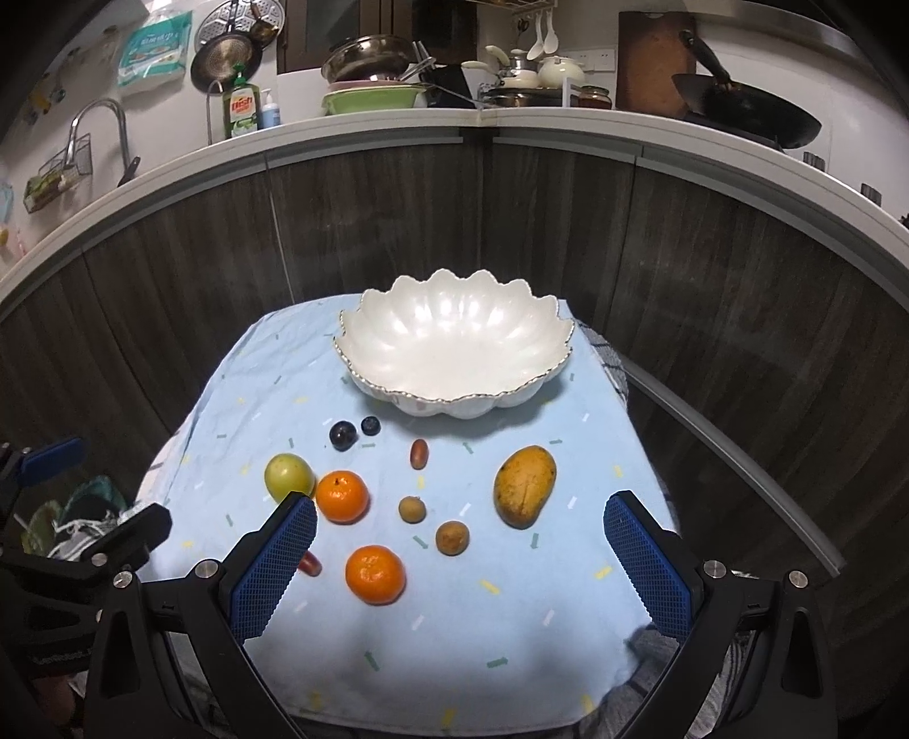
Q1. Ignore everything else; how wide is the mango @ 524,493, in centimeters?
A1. 4.9

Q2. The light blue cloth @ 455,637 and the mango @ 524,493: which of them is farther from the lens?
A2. mango

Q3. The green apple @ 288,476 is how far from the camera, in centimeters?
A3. 27.6

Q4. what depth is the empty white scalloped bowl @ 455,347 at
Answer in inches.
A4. 18.6

